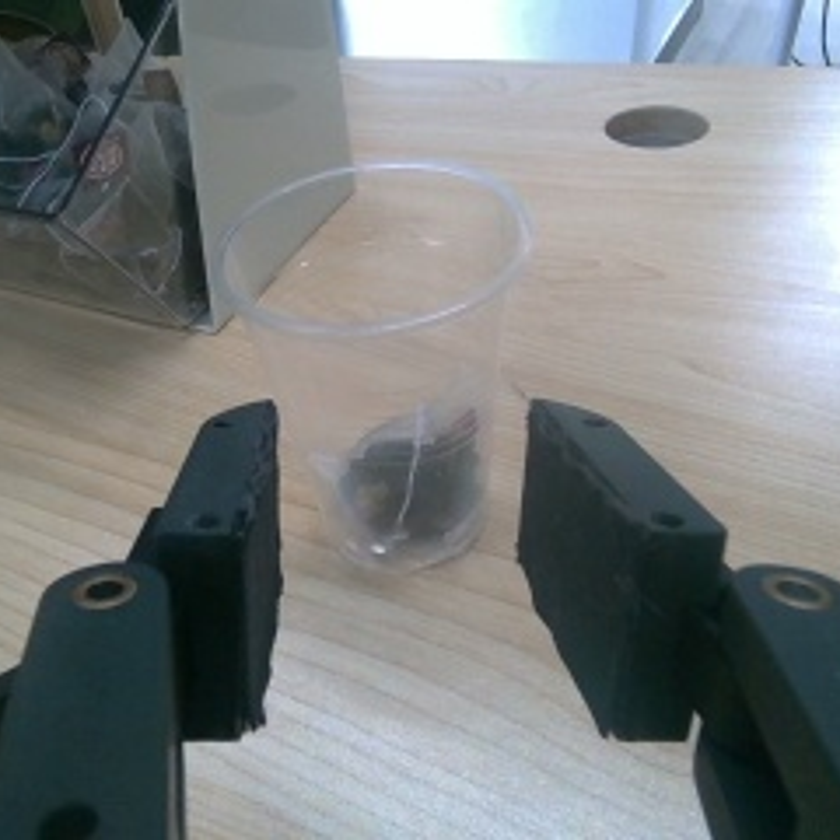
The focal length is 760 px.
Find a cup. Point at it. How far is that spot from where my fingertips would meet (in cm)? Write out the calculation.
Where the fingertips would meet: pixel (398, 463), depth ≈ 11.2 cm
Cup: pixel (369, 271), depth ≈ 19.6 cm
Ahead = object depth - fingertip depth = 19.6 - 11.2 = 8.4 cm
Right of the fingertips ≈ -0.1 cm
Down from the fingertips ≈ -4.4 cm
Straight-line distance = √(ahead² + right² + down²) = √(8.4² + (-0.1)² + (-4.4)²) = 9.5 cm
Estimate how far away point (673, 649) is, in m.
0.076
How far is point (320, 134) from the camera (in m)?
0.342
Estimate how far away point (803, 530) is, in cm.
20.4
